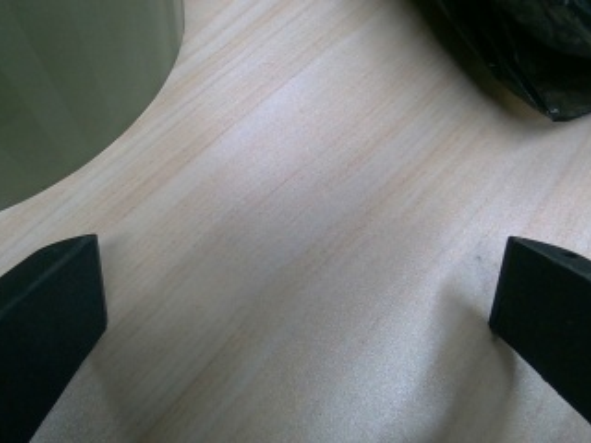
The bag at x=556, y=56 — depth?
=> 0.123 metres
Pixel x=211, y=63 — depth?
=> 0.134 metres
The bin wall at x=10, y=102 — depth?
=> 0.082 metres
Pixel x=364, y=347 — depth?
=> 0.096 metres
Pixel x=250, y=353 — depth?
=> 0.093 metres
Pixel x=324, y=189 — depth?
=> 0.115 metres
